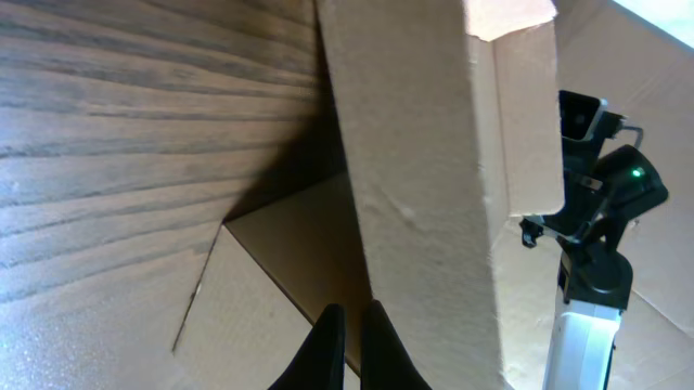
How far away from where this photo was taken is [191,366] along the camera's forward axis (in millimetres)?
212

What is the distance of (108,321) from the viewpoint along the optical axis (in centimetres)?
13.4

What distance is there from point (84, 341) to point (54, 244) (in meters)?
0.07

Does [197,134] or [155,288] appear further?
[155,288]

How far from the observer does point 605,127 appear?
318 millimetres

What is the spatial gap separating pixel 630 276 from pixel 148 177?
45.4cm

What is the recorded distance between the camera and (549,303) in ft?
2.88

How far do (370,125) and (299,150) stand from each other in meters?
0.07

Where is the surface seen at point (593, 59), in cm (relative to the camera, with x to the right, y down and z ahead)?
(50.6, -28.4, 72.5)

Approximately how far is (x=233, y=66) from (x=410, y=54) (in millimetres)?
45

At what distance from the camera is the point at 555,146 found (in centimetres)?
24.3

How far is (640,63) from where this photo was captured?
692 mm

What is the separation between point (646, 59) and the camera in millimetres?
687

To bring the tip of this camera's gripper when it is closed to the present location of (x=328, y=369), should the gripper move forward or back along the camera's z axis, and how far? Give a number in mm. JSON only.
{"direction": "back", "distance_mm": 33}

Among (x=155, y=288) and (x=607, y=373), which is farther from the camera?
(x=607, y=373)

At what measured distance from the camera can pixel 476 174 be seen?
79mm

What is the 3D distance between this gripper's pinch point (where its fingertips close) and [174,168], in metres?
0.07

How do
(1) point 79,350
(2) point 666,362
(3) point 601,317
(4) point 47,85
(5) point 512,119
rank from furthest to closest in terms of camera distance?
(2) point 666,362, (3) point 601,317, (5) point 512,119, (1) point 79,350, (4) point 47,85

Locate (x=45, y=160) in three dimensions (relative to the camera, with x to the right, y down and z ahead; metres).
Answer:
(-0.061, -0.007, 0.070)

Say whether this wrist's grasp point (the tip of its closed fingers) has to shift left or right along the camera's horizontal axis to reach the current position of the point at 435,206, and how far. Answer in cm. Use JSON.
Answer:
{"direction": "right", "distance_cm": 2.2}

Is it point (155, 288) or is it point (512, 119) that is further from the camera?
point (512, 119)

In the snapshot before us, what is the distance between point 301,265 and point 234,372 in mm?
84

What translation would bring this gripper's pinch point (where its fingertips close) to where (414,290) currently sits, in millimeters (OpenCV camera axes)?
(19, -7, 4)

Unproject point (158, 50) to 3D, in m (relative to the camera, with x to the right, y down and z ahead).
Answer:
(-0.039, -0.030, 0.071)

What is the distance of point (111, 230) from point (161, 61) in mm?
53

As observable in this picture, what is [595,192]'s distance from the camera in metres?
0.32

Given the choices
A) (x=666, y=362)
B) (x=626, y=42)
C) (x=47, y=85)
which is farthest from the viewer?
(x=666, y=362)
